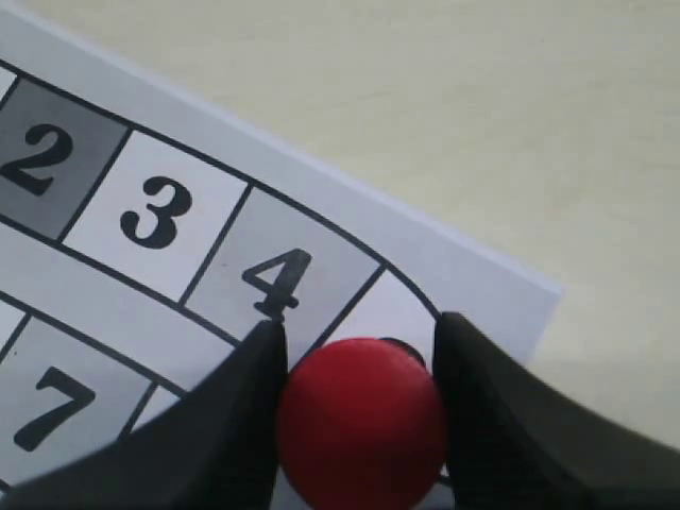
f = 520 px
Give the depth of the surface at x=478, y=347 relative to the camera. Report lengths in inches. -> 4
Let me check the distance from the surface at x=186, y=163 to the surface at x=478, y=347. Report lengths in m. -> 0.12
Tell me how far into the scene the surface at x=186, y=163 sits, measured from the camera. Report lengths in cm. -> 17
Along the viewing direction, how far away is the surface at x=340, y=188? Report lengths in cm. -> 17
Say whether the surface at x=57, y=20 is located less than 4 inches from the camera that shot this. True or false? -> false
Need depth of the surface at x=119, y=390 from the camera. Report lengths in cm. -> 16
